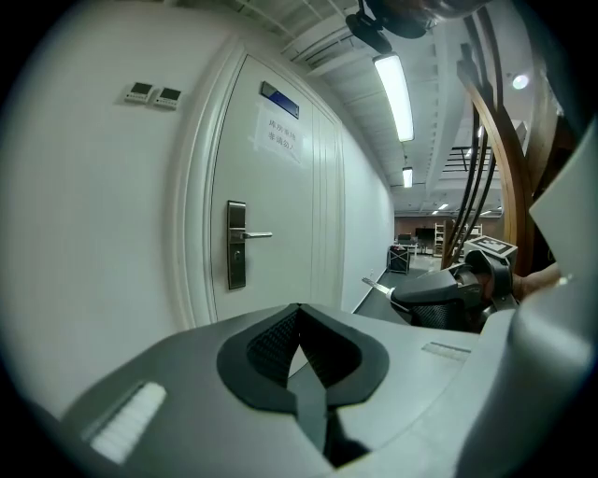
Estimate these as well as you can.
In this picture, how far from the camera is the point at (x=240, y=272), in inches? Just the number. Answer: 20
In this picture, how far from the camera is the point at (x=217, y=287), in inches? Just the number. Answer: 17
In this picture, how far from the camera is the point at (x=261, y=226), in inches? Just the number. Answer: 23
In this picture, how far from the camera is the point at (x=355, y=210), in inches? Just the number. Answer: 53
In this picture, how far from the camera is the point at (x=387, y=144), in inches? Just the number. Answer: 73
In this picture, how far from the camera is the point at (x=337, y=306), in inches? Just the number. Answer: 44
